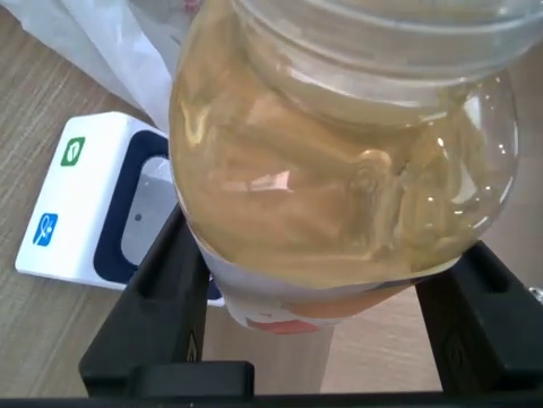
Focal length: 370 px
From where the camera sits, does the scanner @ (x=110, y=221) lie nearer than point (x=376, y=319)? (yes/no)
yes

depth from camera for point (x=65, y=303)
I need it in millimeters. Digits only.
213

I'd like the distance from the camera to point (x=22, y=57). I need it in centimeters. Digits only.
19.4

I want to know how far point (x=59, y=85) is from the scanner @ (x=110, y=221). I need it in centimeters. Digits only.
8.8

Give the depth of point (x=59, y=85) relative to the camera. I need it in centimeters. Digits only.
21.2

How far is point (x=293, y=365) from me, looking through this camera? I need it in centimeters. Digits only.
38.9

